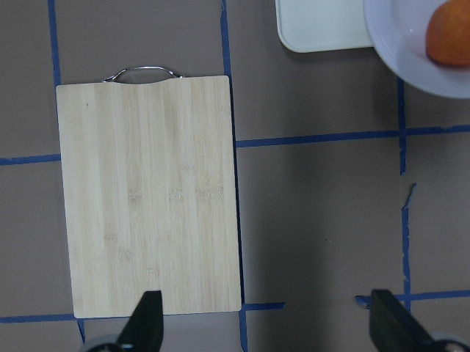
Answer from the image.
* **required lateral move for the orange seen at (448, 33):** right
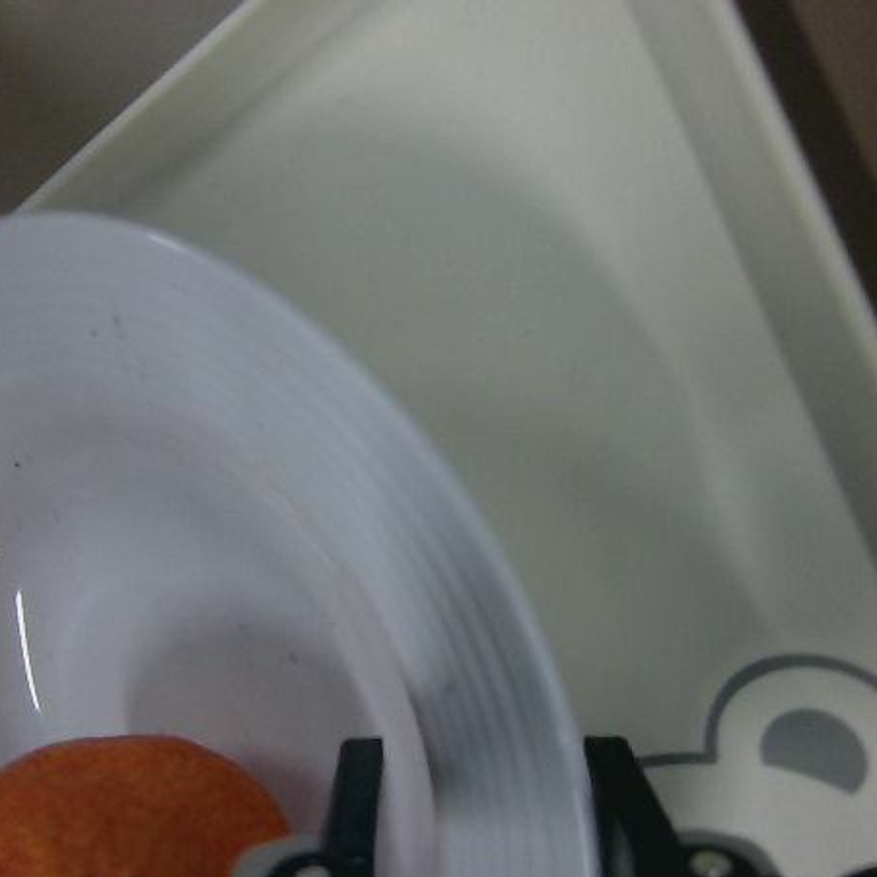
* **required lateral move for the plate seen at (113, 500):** left
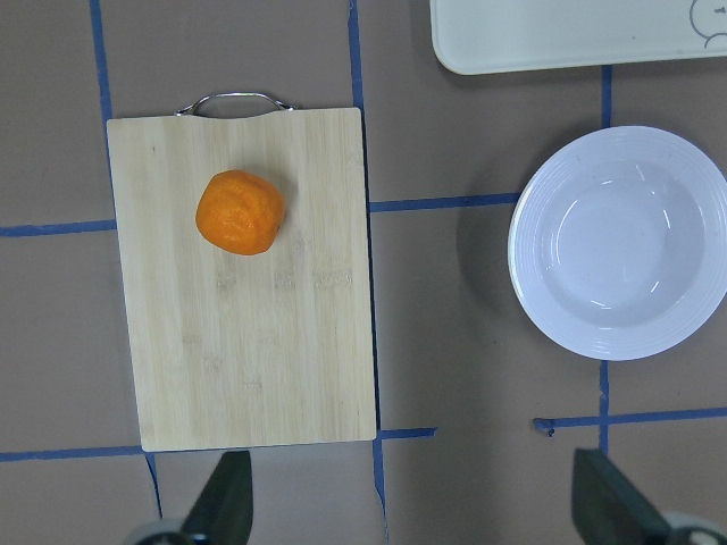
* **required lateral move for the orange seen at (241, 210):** left
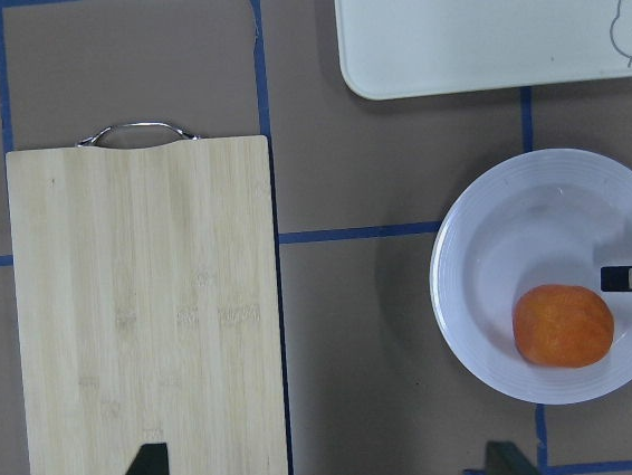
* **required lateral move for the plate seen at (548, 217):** right
